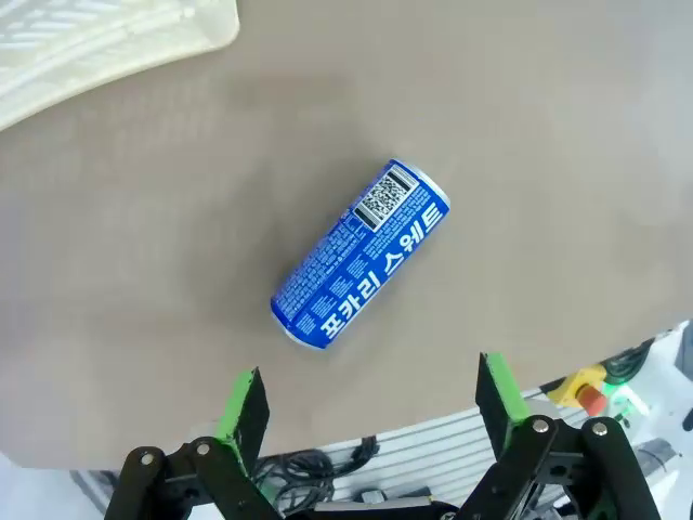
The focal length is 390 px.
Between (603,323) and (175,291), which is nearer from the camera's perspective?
(175,291)

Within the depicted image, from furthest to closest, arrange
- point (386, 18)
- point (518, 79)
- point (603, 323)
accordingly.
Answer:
point (603, 323)
point (518, 79)
point (386, 18)

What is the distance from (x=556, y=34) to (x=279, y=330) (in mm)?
334

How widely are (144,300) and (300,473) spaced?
0.369 meters

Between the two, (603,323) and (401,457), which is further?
(401,457)

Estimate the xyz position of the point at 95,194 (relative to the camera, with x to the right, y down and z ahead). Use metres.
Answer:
(-0.182, -0.052, 0.239)

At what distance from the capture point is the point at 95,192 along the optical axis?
0.238m

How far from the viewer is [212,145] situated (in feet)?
0.804

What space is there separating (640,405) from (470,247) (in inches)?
21.29

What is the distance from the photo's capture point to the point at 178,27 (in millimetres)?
204

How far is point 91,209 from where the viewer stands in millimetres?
241

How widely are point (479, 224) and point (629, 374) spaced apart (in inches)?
20.47

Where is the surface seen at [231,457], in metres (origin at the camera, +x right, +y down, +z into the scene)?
(-0.030, 0.049, 0.090)

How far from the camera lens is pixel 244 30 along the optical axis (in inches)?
8.75

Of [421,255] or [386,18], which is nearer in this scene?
[386,18]

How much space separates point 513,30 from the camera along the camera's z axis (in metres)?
0.248

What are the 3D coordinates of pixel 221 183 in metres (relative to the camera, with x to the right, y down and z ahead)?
(-0.087, -0.057, 0.254)

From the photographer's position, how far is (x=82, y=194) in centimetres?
23.6

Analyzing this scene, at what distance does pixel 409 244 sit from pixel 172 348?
0.660 ft

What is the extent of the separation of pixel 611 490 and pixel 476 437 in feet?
1.874

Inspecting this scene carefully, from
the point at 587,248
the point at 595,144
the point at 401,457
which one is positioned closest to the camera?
the point at 595,144

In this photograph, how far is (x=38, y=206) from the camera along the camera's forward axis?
0.757ft

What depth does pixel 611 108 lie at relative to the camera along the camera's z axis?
0.924 ft
